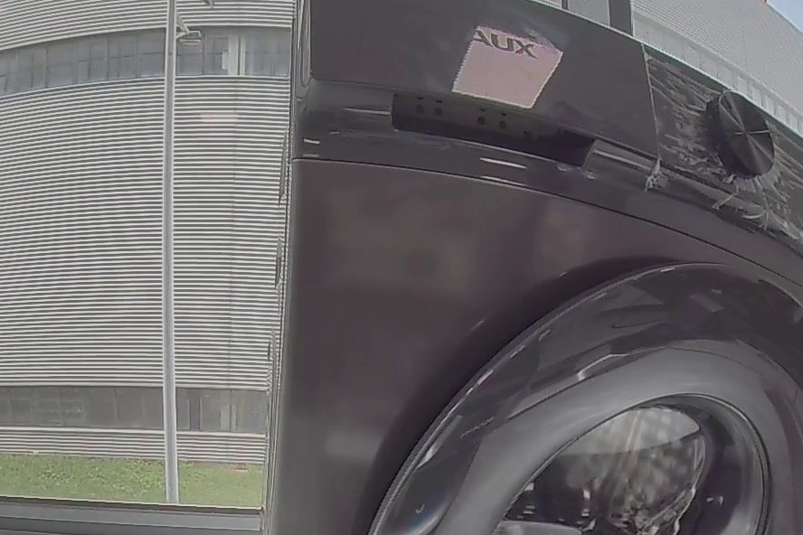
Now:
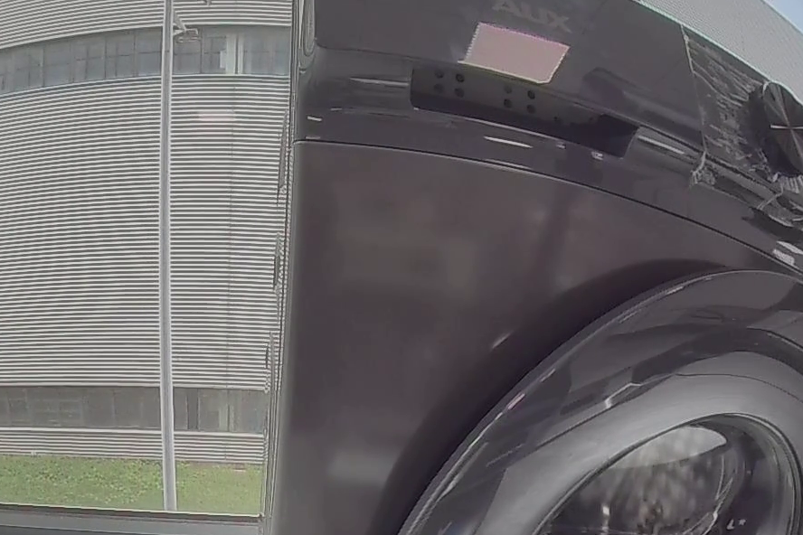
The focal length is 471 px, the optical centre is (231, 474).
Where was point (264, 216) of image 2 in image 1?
[265, 221]
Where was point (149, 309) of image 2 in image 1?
[152, 310]
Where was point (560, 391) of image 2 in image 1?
[527, 375]
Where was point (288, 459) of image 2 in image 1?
[288, 438]
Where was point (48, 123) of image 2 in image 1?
[55, 126]
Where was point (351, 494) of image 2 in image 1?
[343, 471]
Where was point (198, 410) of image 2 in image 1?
[200, 411]
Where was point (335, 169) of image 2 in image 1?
[329, 183]
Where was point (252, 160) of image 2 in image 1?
[254, 163]
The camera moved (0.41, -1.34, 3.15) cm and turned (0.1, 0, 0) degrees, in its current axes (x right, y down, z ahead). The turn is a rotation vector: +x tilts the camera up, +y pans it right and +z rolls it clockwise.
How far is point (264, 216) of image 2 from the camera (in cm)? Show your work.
Match in image 1: (265, 221)
Lens distortion: too large to triangulate
Depth ~ 84.2 cm
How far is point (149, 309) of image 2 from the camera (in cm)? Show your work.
Match in image 1: (152, 310)
Lens distortion: small
With the camera's turn undone = (152, 310) rotated by (-0.1, 0, 0) degrees = (152, 311)
Parallax in x = 152 - 149 = 3 px, too small to triangulate
Depth ~ 93.5 cm
